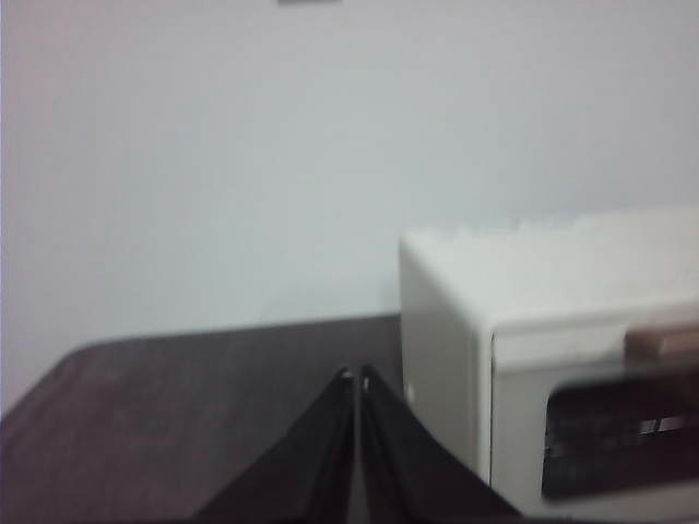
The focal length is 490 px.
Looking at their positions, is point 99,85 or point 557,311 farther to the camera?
point 99,85

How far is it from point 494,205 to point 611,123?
0.658ft

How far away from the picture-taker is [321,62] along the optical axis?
2.182 feet

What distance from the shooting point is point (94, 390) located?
0.61m

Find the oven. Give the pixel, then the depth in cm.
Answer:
(459, 326), 29.5 cm

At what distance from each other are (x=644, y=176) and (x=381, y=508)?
0.81 metres

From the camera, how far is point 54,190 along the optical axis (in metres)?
0.68

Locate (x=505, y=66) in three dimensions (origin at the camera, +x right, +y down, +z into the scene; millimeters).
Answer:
(203, -271, 686)

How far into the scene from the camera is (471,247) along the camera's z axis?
15.48 inches

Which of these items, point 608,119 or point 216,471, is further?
point 608,119

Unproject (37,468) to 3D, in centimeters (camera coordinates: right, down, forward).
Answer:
(-31.0, 20.0, 48.1)

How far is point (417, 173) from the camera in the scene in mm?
718

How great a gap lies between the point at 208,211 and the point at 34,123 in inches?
9.62

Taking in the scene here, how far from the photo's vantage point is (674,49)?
699 mm

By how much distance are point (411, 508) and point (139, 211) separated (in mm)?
709

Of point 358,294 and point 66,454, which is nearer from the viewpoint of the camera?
point 66,454

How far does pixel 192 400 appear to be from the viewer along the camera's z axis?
58.4 cm

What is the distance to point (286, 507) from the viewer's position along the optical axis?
6.8cm
